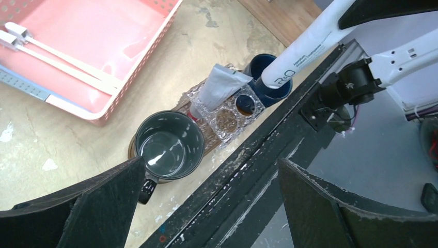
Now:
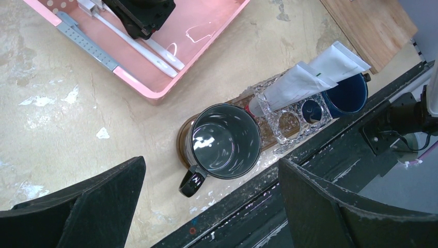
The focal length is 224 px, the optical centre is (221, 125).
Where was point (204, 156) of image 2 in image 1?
[158, 165]
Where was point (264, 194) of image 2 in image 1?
[224, 187]
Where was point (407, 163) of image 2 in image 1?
[344, 132]
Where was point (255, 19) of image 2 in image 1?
[186, 30]
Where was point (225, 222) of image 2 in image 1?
[192, 222]
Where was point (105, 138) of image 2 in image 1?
[52, 169]
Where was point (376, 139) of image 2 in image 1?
[313, 117]
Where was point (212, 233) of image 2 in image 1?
[181, 235]
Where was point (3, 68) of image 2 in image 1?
out of view
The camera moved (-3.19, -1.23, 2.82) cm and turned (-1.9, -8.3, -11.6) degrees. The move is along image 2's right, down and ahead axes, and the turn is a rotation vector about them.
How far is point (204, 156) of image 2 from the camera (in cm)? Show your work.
Match in image 1: (158, 165)
Lens distortion: small
With the camera's turn undone = (158, 165) rotated by (1.9, 8.3, 11.6) degrees = (186, 147)
Disparity in x = 186 - 204 = -18 px
Pixels from centre = 186 - 221 = -35 px
Depth = (focal length * move right - pixels from centre * move ahead) / disparity = (224 * (-3.19) - (-35) * 2.82) / (-18) = (-714.56 - (-98.7)) / (-18) = -615.86 / (-18) = 34.2 cm
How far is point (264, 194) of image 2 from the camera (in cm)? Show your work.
Match in image 1: (224, 187)
Lens distortion: small
With the camera's turn undone = (224, 187) rotated by (1.9, 8.3, 11.6) degrees = (244, 182)
Disparity in x = 244 - 264 = -20 px
Pixels from centre = 244 - 221 = 23 px
Depth = (focal length * move right - pixels from centre * move ahead) / disparity = (224 * (-3.19) - 23 * 2.82) / (-20) = (-714.56 - 64.86) / (-20) = -779.42 / (-20) = 39.0 cm
